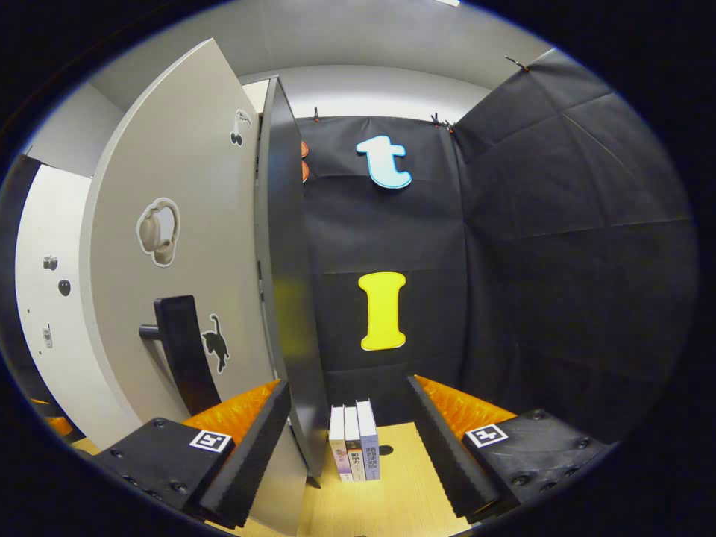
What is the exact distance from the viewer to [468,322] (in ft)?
2.927

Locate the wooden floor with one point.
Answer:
(387,500)

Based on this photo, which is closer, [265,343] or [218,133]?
[218,133]

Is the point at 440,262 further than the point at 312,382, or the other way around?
the point at 440,262

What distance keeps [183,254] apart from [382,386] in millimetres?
898

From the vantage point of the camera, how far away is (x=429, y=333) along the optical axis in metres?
0.874

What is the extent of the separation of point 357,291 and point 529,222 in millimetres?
641

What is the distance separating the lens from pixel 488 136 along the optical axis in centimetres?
68.4

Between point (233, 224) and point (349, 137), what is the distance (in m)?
0.847

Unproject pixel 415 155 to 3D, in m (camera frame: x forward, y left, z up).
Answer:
(0.901, -0.251, 0.550)

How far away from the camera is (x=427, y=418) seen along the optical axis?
91 millimetres

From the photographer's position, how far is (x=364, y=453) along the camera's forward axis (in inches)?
14.46

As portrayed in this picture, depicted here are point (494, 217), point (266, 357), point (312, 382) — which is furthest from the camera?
point (494, 217)

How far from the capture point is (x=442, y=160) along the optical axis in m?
0.921

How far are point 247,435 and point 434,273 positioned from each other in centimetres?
88.7

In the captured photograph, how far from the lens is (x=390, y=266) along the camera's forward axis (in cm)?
85.8

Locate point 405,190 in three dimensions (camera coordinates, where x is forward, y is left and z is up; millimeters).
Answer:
(879, -188, 346)

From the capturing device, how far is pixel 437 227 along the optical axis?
0.894 m
